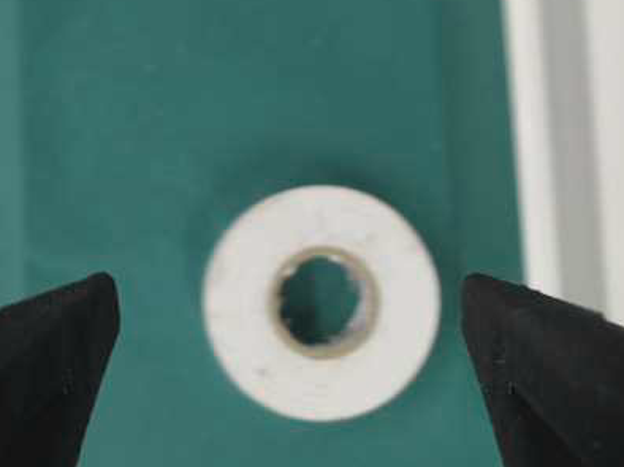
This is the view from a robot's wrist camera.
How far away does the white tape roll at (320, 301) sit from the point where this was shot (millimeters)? About 340 millimeters.
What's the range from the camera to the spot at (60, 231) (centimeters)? It's roughly 32.8 centimeters from the lens.
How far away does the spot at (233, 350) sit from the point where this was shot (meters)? The spot at (233, 350) sits about 0.322 meters away.
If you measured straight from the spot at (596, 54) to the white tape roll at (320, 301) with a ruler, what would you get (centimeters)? Roughly 12.6 centimeters in a straight line.
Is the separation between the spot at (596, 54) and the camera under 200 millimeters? No.
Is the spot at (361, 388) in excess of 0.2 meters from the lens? Yes.
